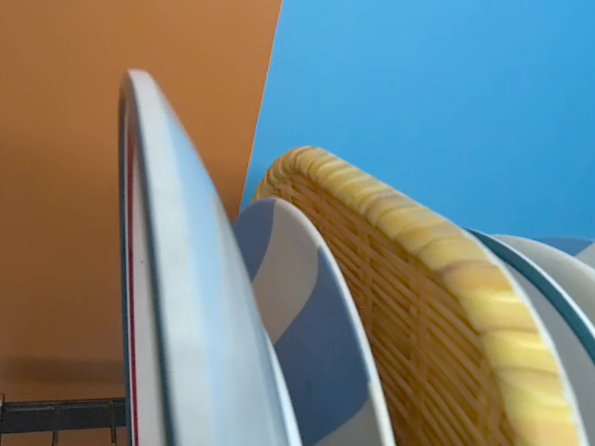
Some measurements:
**Question:** Can you tell if the point at (222, 36) is more than 700 mm away from the camera?
**Answer:** no

**Question:** Where in the image do you see a yellow woven plate, and how far from the camera (in mm)?
**Answer:** (472, 377), 107 mm

